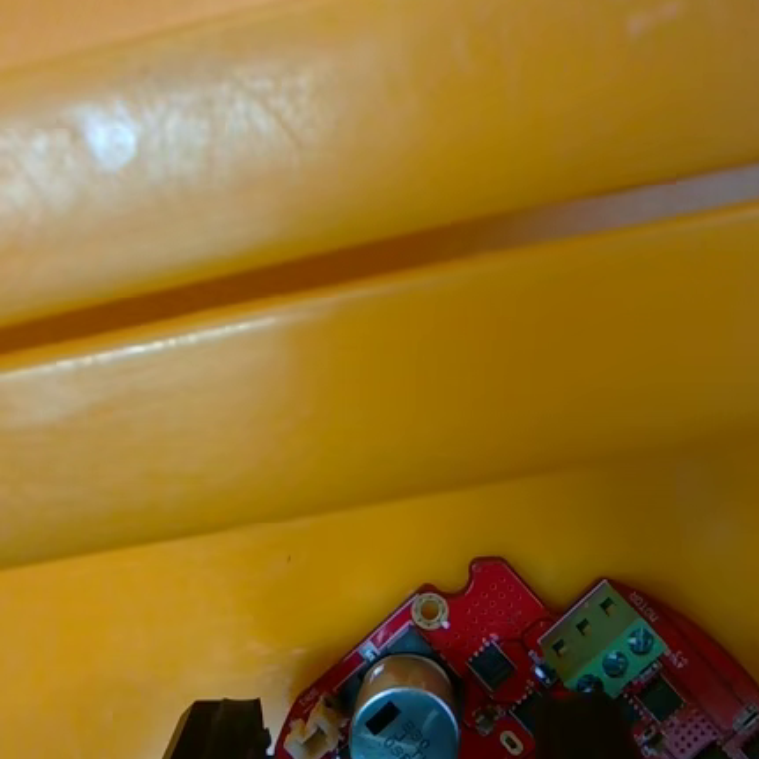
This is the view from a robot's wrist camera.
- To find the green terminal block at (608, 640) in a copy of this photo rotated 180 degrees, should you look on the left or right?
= left
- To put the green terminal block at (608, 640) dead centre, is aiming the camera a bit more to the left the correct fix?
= no
